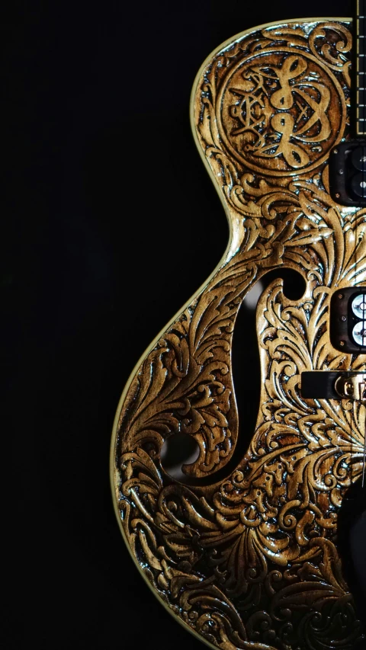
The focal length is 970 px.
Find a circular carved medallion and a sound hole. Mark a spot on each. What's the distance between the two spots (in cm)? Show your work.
Circular carved medallion: pixel (280, 111), depth: about 66.4 cm
Sound hole: pixel (241, 382), depth: about 66.4 cm
Difference across the image: about 18.8 cm
Depth difference = 66.4 - 66.4 = 0.0 cm
Distance = sqrt(difference across the image^2 + depth difference^2) = sqrt(18.8^2 + 0.0^2) = 18.8 cm
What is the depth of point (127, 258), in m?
0.75
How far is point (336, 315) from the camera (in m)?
0.66
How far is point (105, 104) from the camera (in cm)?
75.0
